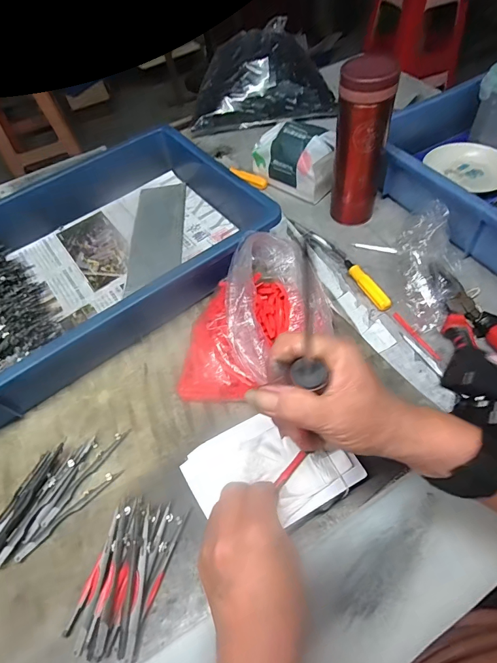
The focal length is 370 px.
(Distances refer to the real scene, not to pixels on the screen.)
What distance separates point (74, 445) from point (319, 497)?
244mm

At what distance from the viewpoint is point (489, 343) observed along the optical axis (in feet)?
1.290

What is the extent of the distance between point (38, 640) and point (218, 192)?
1.671 feet

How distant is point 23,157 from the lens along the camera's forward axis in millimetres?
1743

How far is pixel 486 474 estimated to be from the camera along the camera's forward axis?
0.752 feet

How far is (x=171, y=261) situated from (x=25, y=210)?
8.63 inches

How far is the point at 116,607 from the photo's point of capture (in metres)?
0.287

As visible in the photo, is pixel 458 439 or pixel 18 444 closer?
pixel 458 439

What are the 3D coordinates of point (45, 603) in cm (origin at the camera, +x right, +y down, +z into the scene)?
(-16.7, 22.3, 30.5)

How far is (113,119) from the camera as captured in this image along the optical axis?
210.1 cm

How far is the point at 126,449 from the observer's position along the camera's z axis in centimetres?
37.1

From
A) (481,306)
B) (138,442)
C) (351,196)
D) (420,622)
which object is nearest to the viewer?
(420,622)

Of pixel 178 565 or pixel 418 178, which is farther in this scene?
pixel 418 178

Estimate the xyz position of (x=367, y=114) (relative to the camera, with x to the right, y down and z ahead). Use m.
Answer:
(0.130, -0.237, 0.404)

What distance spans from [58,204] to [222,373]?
38.2cm

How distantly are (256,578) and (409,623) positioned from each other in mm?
133

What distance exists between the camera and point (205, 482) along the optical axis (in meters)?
0.322

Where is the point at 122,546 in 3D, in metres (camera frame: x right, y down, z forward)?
(-0.105, 0.179, 0.309)

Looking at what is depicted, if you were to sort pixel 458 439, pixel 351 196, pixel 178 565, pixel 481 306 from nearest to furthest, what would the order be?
pixel 458 439, pixel 178 565, pixel 481 306, pixel 351 196

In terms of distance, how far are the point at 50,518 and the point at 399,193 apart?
22.25 inches

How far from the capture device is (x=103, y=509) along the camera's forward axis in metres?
0.342

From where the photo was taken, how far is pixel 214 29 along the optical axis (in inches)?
84.42
